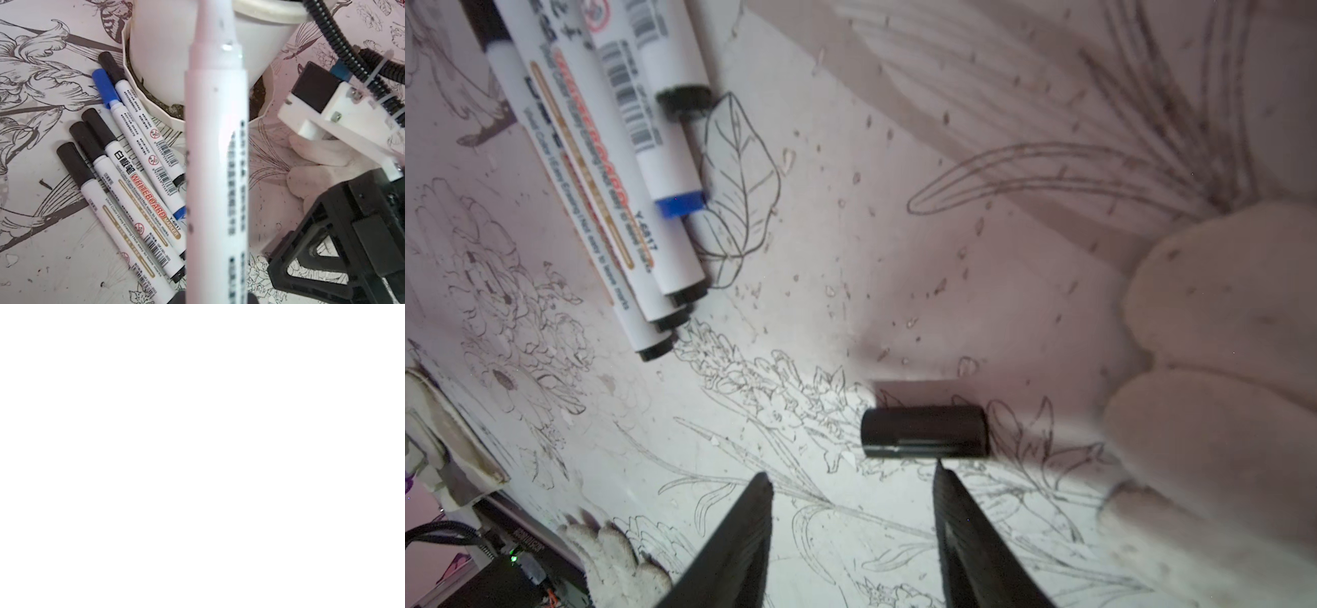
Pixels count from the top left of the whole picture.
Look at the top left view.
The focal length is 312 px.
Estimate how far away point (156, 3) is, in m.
0.222
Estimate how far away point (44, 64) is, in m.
0.276
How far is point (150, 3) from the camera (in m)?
0.227
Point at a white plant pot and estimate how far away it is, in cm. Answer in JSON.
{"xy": [166, 19], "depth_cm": 22.4}
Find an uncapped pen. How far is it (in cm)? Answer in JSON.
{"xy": [215, 159], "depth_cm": 6.1}
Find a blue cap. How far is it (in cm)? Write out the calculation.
Position in the image: (101, 88)
Endpoints: (96, 69), (112, 101)
Size in pixels = √((112 − 96)² + (101 − 69)²) = 36 px
Real size ≈ 3.2 cm
Distance = focal length × real size ÷ size in pixels = 312 × 3.2 ÷ 36 = 27.7 cm
